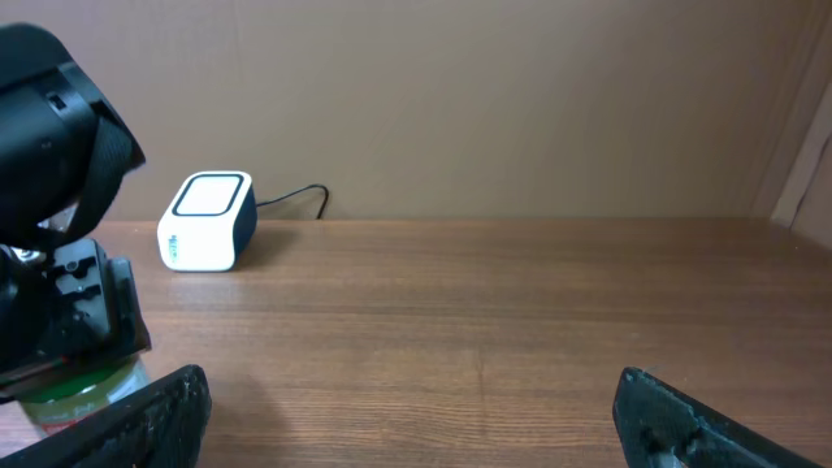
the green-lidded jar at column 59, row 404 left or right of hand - left
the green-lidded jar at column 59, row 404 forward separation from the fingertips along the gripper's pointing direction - 113 millimetres
